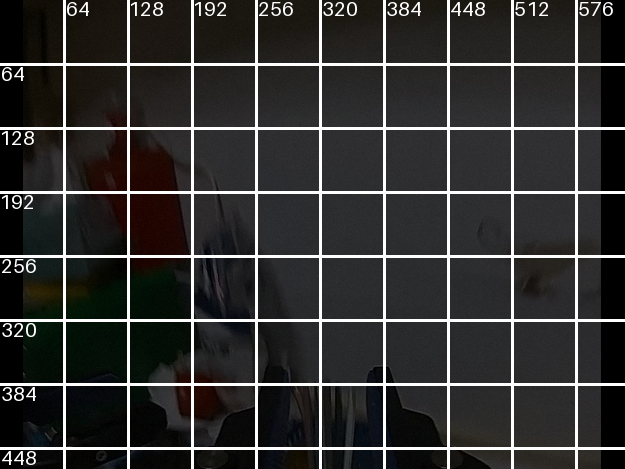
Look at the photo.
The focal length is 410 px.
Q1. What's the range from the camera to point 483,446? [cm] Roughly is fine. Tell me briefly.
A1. From the viewpoint of this photo, point 483,446 is 47 centimetres away.

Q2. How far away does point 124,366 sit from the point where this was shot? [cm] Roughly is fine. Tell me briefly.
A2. Point 124,366 appears at a camera distance of 55 centimetres.

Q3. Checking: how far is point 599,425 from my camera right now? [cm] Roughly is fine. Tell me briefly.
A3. The depth of point 599,425 is 39 centimetres.

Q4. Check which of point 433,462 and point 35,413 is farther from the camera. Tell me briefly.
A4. Between point 35,413 and point 433,462, the one that lies farther from the camera is point 35,413.

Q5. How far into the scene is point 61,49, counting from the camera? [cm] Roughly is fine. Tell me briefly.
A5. Relative to the camera, point 61,49 sits at a depth of 78 centimetres.

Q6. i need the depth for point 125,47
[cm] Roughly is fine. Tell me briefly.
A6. Measured from the camera, point 125,47 is 65 centimetres away.

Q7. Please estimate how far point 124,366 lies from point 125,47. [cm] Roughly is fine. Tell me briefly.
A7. Point 124,366 and point 125,47 are 56 centimetres apart.

